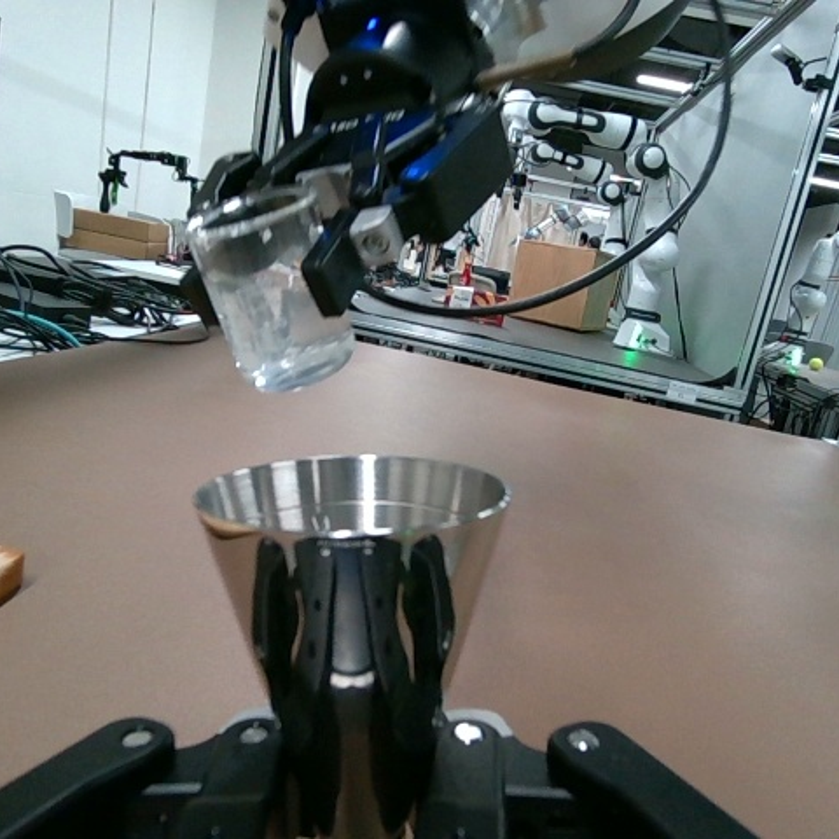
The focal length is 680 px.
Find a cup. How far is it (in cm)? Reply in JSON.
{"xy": [252, 240], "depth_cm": 26.8}
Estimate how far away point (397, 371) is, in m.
1.095
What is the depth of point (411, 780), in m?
0.104
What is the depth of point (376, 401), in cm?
85.4
